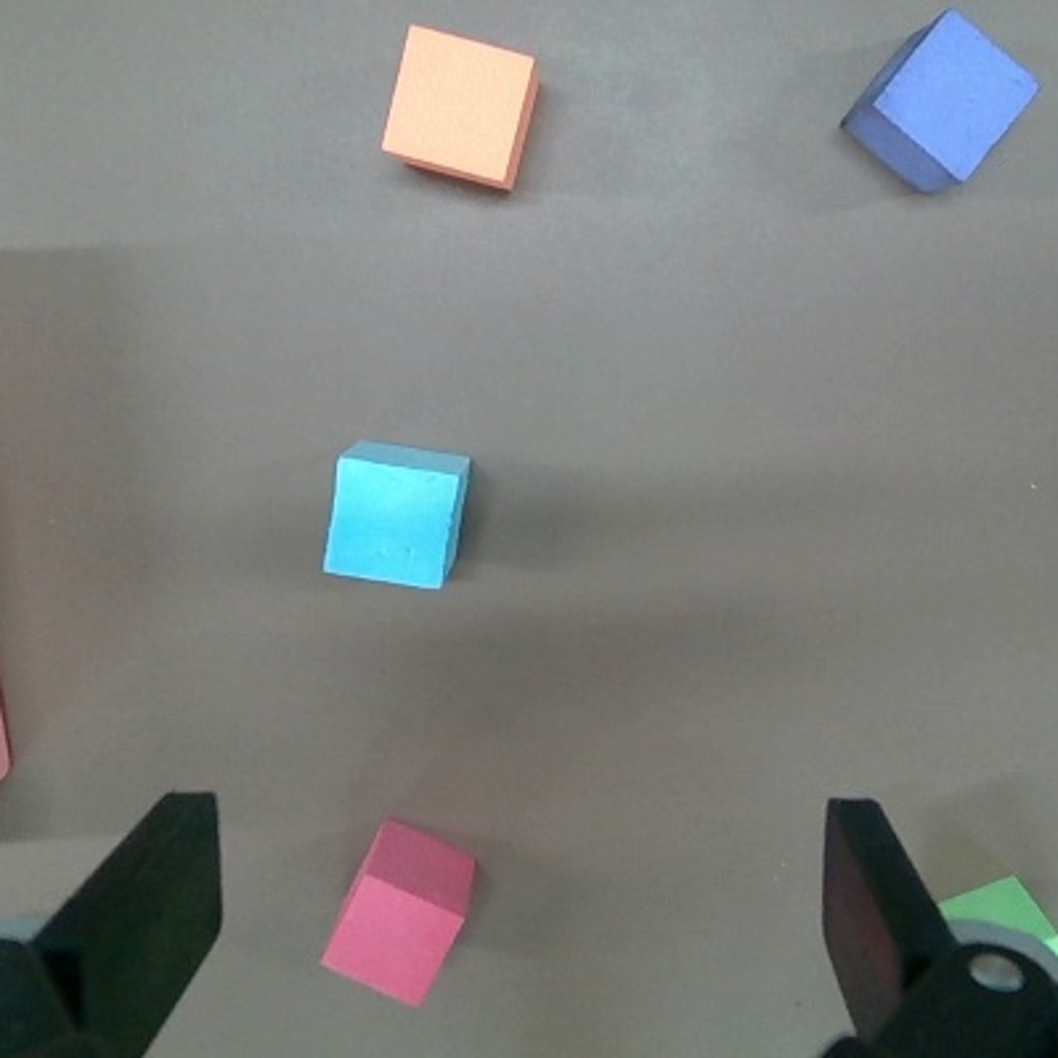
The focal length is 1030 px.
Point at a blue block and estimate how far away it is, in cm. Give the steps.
Location: (950, 91)
Opposite edges: (891, 165), (990, 44)
Size in pixels = √((990 - 891)² + (165 - 44)²) = 156 px
True size ≈ 7.2 cm
Distance = focal length · true size / size in pixels = 1030 · 7.2 / 156 = 47.5 cm
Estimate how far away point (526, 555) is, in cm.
57.9
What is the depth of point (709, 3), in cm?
53.7
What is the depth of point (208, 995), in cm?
61.7
